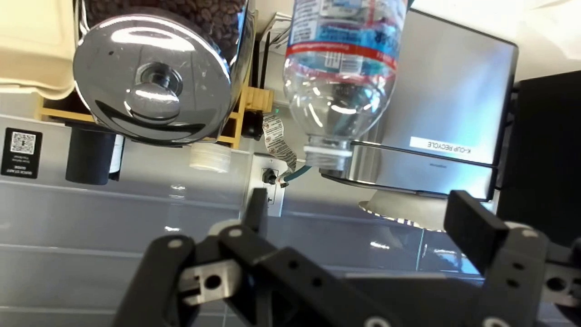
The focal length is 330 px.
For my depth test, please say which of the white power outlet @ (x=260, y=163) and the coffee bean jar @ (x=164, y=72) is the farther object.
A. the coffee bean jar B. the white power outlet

B

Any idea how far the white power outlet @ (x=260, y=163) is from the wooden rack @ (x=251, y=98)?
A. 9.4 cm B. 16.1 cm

B

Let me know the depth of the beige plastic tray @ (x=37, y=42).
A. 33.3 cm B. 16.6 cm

A

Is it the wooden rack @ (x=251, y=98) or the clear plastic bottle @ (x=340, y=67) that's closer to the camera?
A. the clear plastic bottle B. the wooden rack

A

